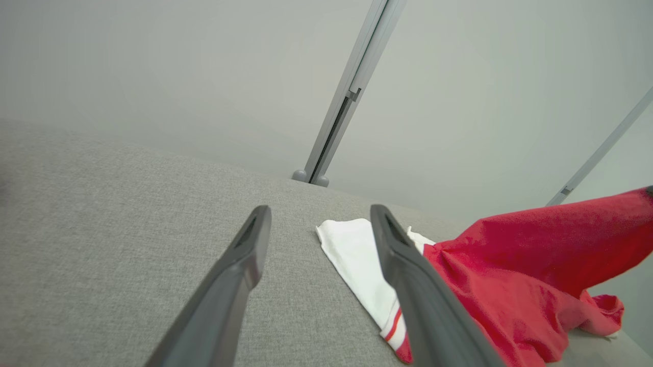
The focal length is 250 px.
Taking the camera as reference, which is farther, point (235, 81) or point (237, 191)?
point (235, 81)

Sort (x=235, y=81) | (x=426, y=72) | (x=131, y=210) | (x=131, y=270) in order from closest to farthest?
(x=131, y=270)
(x=131, y=210)
(x=235, y=81)
(x=426, y=72)

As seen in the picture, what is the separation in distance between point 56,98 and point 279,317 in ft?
2.341

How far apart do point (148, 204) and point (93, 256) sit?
69 mm

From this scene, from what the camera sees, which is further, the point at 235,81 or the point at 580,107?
the point at 580,107

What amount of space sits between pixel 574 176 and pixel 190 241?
138.2 cm

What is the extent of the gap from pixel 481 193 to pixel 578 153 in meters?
0.414

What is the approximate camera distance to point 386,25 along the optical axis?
1.884 feet

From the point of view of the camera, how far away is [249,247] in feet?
0.265

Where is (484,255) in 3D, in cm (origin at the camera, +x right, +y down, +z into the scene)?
(20.3, 7.8, 31.9)

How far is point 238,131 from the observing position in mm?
642

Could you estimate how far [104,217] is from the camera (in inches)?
7.76

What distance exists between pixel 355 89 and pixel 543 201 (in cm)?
98.0

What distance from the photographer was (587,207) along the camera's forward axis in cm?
27.8

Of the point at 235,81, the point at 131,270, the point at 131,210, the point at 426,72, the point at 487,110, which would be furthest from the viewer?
the point at 487,110

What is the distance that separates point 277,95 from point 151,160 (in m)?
0.384

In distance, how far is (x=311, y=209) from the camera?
33.3 centimetres

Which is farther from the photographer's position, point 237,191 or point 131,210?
point 237,191

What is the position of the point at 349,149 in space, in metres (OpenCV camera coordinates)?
(0.066, -0.134, 0.739)

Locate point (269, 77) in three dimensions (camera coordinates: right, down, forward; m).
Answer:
(-0.135, -0.277, 0.587)

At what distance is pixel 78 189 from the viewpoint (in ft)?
0.697

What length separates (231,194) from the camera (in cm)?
29.5

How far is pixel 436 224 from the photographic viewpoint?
1.553ft
